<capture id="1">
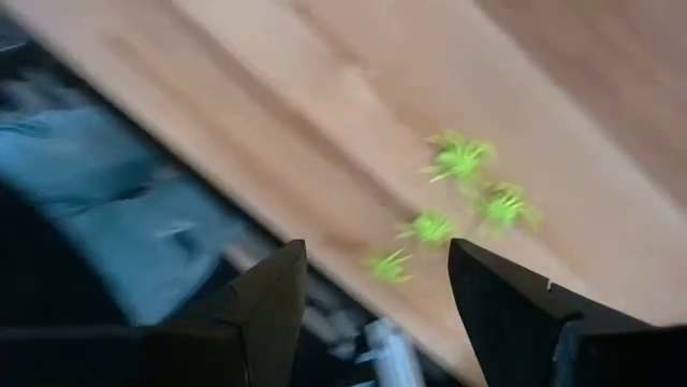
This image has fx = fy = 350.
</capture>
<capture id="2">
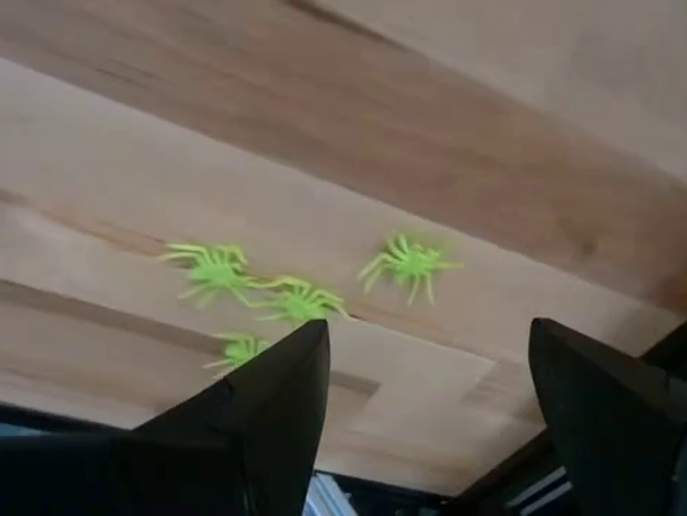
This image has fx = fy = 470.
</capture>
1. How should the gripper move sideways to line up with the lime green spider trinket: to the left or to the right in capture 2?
left
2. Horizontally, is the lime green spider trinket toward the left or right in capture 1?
right
